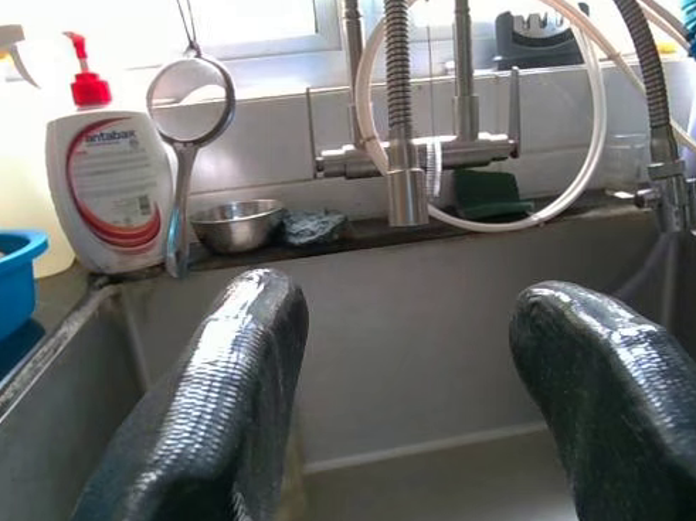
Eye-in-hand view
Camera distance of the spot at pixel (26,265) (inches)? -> Depth: 14 in.
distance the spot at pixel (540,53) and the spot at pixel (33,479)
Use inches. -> The distance is about 22 in.
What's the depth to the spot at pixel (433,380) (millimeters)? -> It's 543 mm away.
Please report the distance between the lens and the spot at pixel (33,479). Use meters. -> Roughly 0.31 m from the viewpoint.
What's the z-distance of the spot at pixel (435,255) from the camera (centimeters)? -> Roughly 50 cm from the viewpoint.
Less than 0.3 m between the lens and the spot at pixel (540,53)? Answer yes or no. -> no
